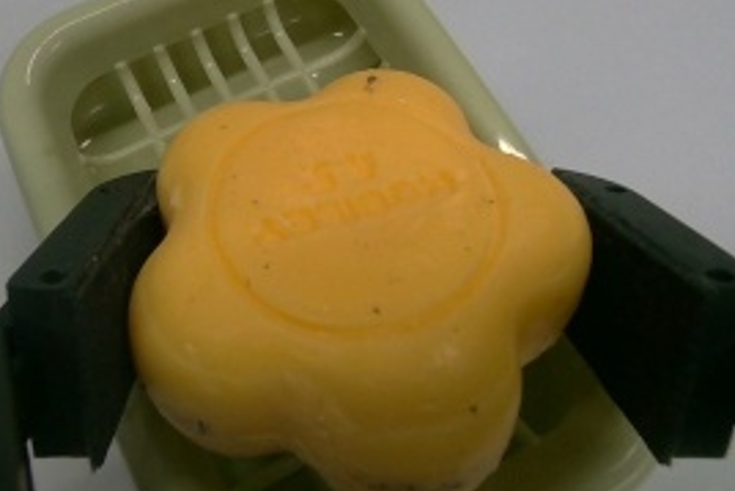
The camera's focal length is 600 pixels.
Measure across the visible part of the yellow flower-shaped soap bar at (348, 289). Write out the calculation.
True size: about 5.0 cm
Edges: (289, 451), (424, 83)
Size in the image = sqrt((424 - 289)^2 + (451 - 83)^2) = 392 px
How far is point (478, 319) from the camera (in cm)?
6.4
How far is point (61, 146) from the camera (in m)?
0.113
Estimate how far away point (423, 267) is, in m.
0.066
